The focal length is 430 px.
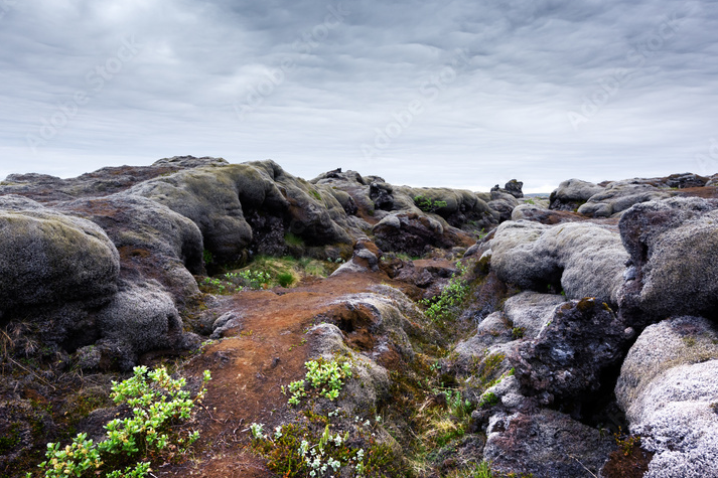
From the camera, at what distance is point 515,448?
23.6 feet

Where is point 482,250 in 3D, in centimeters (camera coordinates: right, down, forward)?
(653, 65, 2269)

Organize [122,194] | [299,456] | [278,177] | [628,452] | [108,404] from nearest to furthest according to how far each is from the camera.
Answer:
[628,452] < [299,456] < [108,404] < [122,194] < [278,177]

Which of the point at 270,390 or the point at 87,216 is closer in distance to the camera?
the point at 270,390

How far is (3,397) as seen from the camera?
7639 millimetres

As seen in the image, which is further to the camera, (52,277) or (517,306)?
(517,306)

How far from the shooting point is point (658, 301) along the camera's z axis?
8.35m

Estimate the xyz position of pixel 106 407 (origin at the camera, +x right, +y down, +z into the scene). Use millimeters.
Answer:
(-5150, 3438, 8366)

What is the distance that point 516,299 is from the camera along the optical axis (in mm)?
15012

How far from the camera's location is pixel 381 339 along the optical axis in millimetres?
12443

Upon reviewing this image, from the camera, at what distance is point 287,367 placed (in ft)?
32.0

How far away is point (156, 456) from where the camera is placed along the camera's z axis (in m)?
6.64

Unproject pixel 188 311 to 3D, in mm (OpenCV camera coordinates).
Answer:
(-5770, 2486, 14173)

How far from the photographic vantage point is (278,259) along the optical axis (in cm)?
2437

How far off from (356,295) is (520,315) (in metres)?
5.50

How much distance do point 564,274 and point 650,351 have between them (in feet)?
21.3

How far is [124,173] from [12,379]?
22.0 meters

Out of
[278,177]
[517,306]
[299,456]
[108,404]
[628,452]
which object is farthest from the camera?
[278,177]

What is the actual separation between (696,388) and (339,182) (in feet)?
144

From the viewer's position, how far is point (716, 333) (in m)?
7.17

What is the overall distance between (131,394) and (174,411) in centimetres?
111

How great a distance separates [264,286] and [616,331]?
14842 mm
